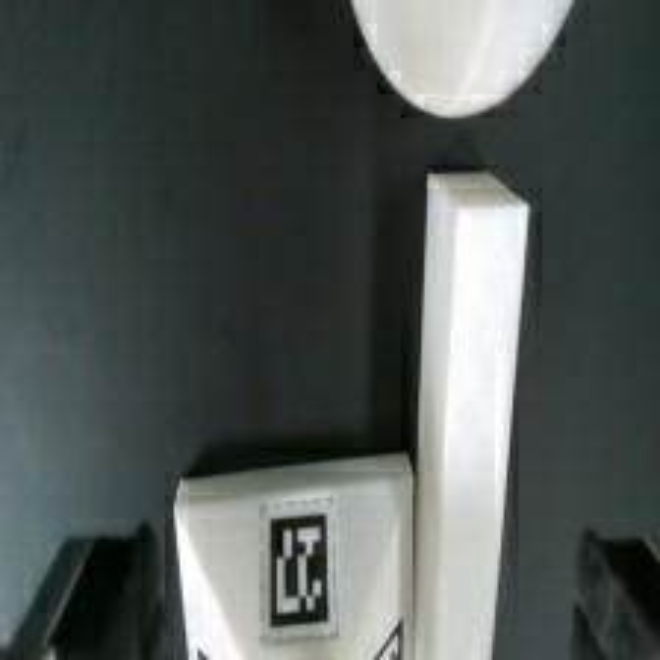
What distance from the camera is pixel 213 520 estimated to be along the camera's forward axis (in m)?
0.159

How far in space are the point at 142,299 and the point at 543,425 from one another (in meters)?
0.148

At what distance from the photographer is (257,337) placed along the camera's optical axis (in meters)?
0.163

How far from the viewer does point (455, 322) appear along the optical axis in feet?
0.441

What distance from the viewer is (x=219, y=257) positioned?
156 mm

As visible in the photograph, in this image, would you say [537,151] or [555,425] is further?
[555,425]

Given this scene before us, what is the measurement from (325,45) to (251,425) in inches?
3.09

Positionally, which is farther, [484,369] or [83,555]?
[484,369]

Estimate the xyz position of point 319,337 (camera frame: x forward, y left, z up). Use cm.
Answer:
(16.4, 0.5, -0.3)

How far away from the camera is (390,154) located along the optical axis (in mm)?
154

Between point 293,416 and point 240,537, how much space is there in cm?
3.0

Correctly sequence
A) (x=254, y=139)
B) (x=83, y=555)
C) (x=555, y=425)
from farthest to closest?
(x=555, y=425), (x=254, y=139), (x=83, y=555)

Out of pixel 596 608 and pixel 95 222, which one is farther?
pixel 95 222

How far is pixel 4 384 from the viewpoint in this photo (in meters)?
0.158

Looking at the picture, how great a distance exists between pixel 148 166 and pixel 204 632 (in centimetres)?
9.0

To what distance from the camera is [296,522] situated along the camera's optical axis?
0.533ft

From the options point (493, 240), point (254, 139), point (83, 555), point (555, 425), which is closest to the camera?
point (83, 555)

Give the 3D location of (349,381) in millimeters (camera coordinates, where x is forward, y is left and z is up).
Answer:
(169, -5, -12)

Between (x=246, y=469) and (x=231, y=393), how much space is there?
0.018 m

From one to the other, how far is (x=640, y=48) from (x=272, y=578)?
158mm

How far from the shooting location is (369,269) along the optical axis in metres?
0.161

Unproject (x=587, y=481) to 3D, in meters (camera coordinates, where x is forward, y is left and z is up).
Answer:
(0.185, -0.100, -0.035)

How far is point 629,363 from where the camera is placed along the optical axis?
17.7cm
